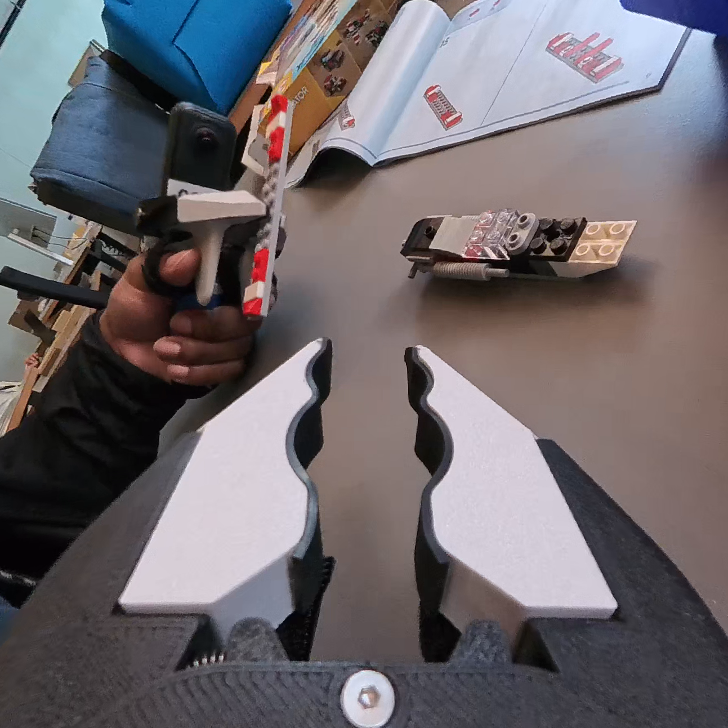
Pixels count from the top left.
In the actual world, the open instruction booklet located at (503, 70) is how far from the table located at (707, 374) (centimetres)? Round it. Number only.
23
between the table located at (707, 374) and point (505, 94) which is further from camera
point (505, 94)
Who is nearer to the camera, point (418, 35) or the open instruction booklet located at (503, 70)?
open instruction booklet located at (503, 70)
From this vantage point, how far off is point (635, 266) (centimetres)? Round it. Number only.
15
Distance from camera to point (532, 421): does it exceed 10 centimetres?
Yes
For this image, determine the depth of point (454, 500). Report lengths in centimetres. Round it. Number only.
8
